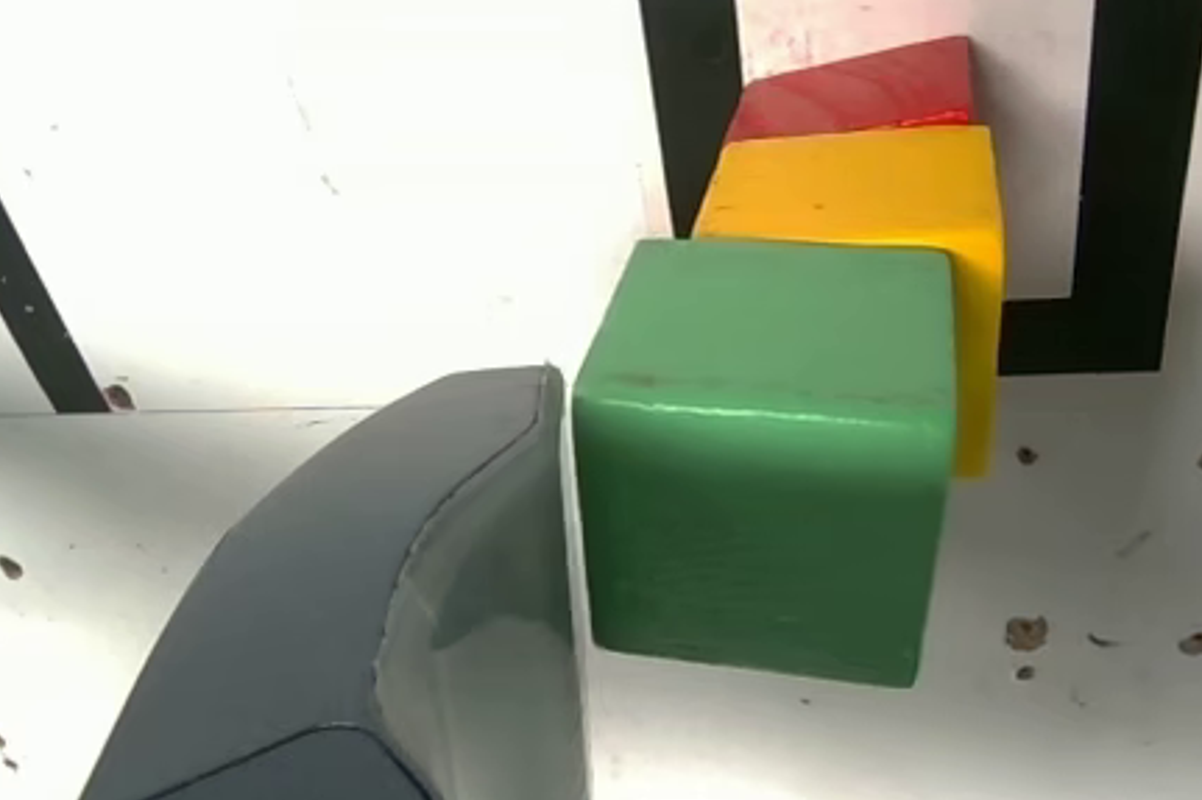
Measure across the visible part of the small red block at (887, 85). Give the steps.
True span: about 3.9 cm
Endpoints: (742, 96), (968, 80)
Apparent span = sqrt((968 - 742)^2 + (96 - 80)^2) = 227 px
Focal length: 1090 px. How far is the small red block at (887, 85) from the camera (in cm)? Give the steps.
Distance from the camera = focal length * true span / apparent span = 1090 * 3.9 / 227 = 18.7 cm
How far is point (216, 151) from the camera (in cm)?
25.0
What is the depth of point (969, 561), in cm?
26.5
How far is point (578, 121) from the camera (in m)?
0.223
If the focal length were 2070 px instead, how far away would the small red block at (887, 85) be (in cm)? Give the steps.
Distance from the camera = focal length * true span / apparent span = 2070 * 3.9 / 227 = 35.6 cm
